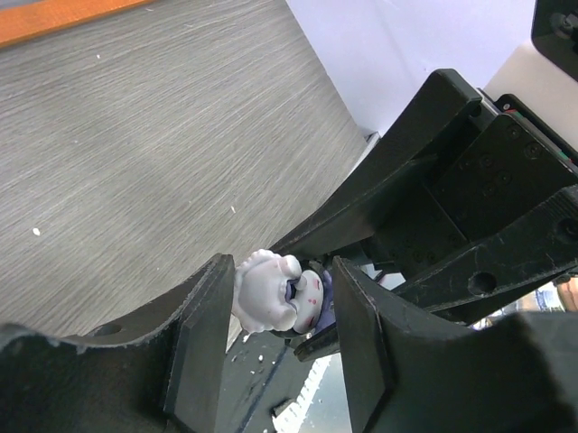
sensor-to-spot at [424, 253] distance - 18.1 cm
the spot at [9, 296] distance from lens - 23.6 cm
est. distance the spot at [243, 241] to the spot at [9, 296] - 21.1 cm
